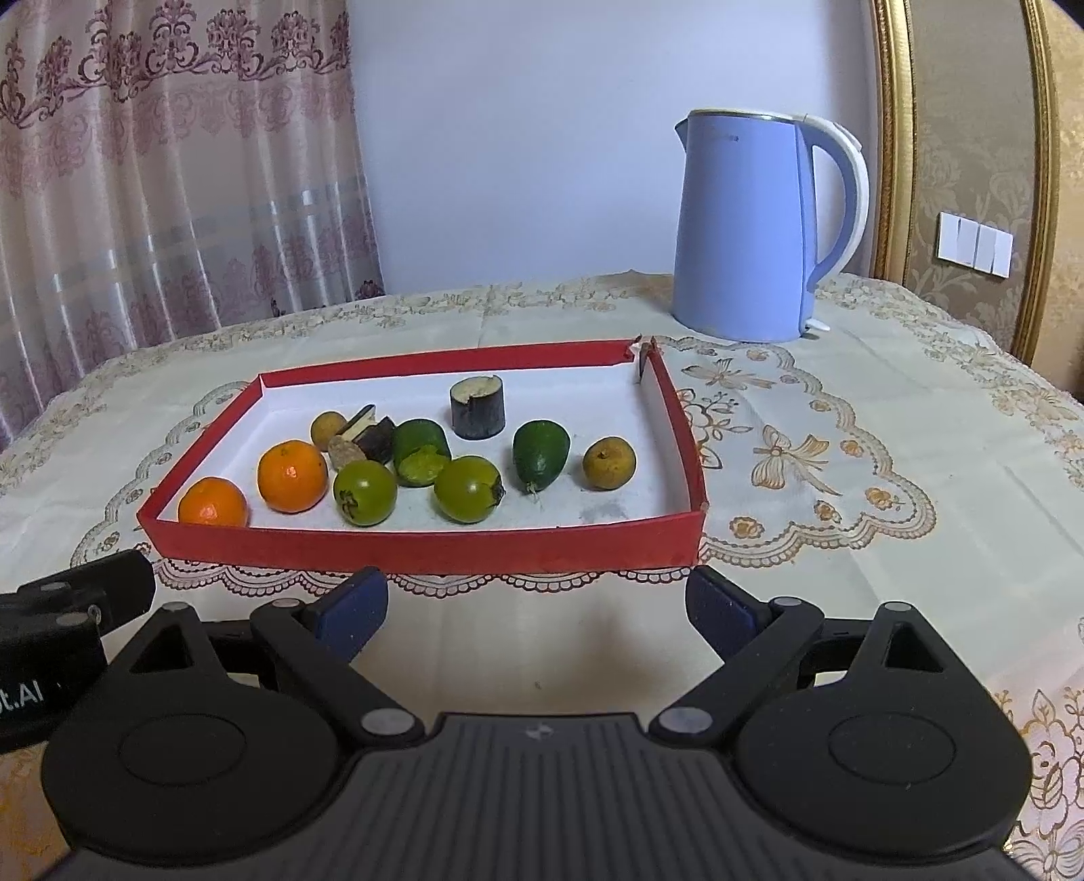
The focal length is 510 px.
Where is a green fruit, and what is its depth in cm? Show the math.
Position in the image: (540, 444)
Edge pixels: (541, 420), (541, 490)
Size in pixels = 490 − 420 = 70 px
True size ≈ 3.9 cm
Depth = focal length × true size ÷ size in pixels = 510 × 3.9 ÷ 70 = 28.4 cm
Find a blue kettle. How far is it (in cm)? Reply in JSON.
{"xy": [746, 270], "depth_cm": 42.6}
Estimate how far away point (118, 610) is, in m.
0.099
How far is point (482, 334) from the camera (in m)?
0.490
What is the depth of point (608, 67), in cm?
82.3
